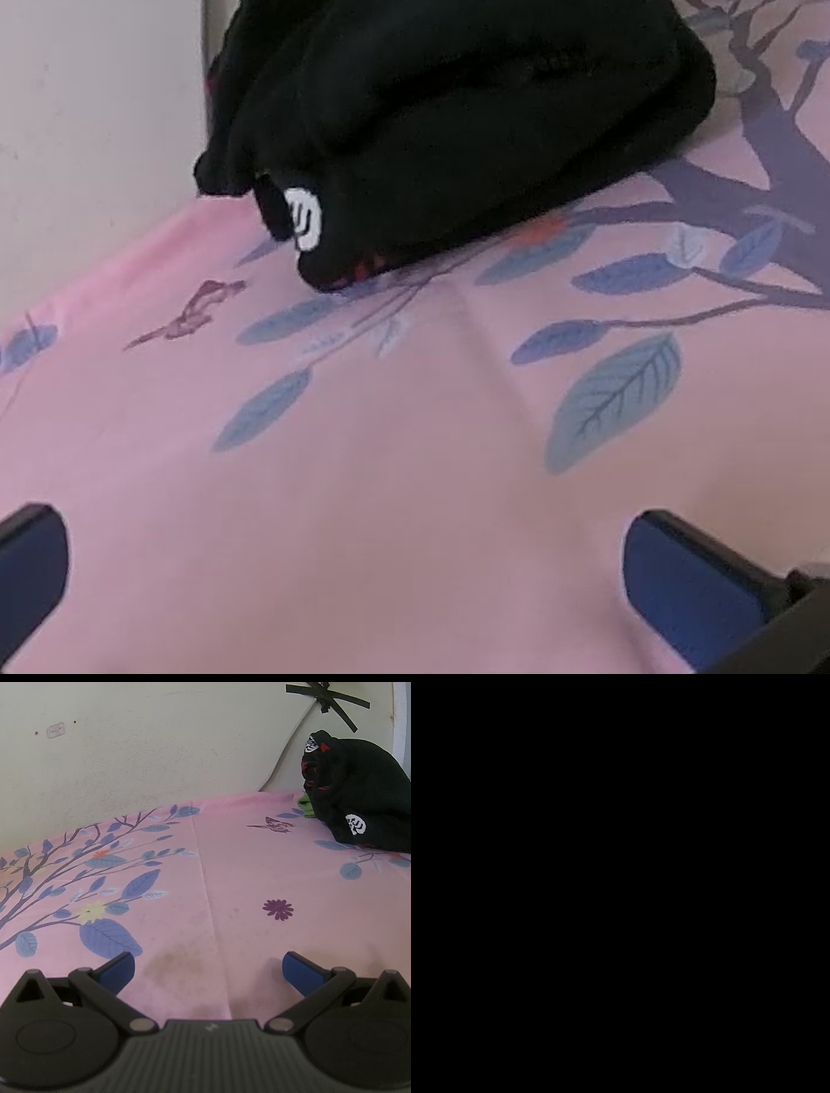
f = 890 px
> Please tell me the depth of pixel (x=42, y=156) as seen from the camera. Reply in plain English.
From where the picture was taken, pixel (x=42, y=156) is about 49.1 cm away.
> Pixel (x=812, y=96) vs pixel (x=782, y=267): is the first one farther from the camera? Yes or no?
Yes.
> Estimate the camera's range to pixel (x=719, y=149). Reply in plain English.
Pixel (x=719, y=149) has a depth from the camera of 27.6 cm.
